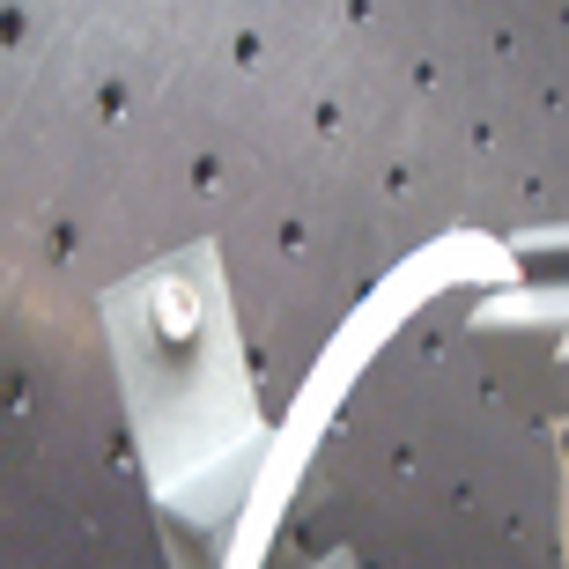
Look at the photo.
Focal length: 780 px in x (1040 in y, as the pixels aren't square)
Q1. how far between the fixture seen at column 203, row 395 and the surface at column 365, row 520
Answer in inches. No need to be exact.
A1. 2 in

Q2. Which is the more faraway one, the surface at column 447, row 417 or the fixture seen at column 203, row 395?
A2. The surface at column 447, row 417

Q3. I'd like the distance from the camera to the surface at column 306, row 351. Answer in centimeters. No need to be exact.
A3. 19 cm

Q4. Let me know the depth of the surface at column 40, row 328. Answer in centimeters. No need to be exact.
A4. 15 cm

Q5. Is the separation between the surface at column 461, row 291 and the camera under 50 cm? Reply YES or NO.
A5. YES

